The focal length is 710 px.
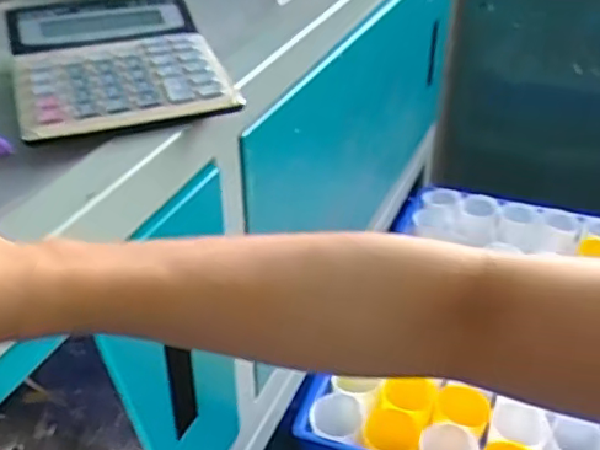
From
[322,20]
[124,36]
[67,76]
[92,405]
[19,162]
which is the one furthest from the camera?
[322,20]

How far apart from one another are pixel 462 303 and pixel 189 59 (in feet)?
0.95

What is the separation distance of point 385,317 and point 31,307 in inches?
6.34

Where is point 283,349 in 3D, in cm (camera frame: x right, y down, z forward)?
(-0.8, 6.1, 34.7)

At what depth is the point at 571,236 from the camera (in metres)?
1.04

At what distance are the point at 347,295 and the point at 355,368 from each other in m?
0.04

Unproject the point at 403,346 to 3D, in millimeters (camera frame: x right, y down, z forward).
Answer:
(51, 59, 349)

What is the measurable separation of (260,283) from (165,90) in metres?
0.21

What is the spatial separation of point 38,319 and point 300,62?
1.961 ft

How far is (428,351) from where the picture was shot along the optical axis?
1.141ft

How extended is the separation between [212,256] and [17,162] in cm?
18.3

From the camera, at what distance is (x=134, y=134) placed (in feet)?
1.52

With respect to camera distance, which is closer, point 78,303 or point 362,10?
point 78,303

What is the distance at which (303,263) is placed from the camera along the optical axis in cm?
33.5

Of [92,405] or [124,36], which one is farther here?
[124,36]

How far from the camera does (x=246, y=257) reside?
0.33 metres

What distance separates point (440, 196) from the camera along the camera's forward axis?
1.17m

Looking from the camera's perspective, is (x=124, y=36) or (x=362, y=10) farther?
(x=362, y=10)

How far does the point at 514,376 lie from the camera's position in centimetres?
33.5

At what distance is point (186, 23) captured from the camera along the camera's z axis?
1.853ft

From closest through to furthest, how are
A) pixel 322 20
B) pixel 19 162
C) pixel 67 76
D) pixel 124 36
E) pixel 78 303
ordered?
pixel 78 303 < pixel 19 162 < pixel 67 76 < pixel 124 36 < pixel 322 20

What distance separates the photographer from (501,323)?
33.5 cm

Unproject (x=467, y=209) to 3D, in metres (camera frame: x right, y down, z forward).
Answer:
(0.268, -0.025, 1.133)
